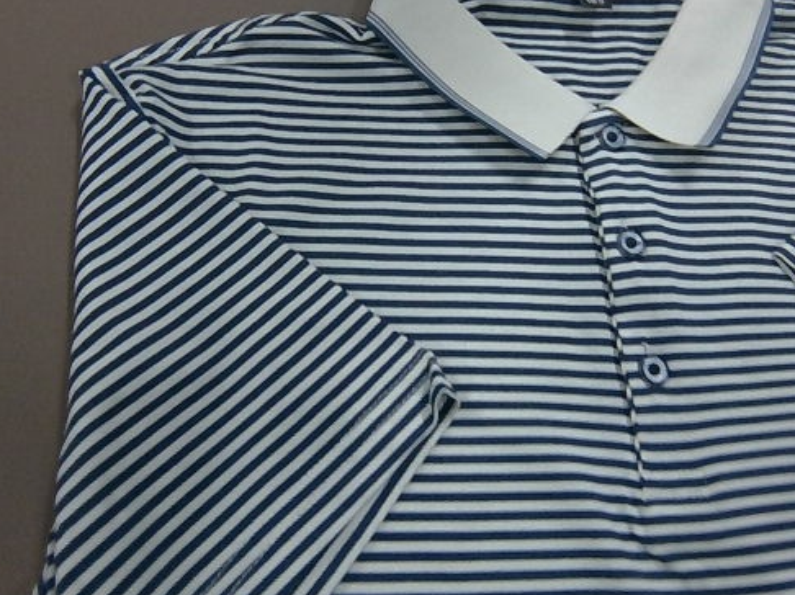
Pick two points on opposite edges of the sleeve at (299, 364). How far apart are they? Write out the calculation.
True size ≈ 13.2 cm
Opposite edges: (72, 340), (446, 381)
Apparent size = sqrt((446 - 72)^2 + (381 - 340)^2) = 376 px
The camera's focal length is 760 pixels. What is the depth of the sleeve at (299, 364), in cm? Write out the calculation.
Distance from the camera = focal length * true size / apparent size = 760 * 13.2 / 376 = 26.7 cm
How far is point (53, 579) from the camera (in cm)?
23.5
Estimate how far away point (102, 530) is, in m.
0.241
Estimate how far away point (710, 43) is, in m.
0.356
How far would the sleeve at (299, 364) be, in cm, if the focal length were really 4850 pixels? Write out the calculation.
Distance from the camera = focal length * true size / apparent size = 4850 * 13.2 / 376 = 170.3 cm
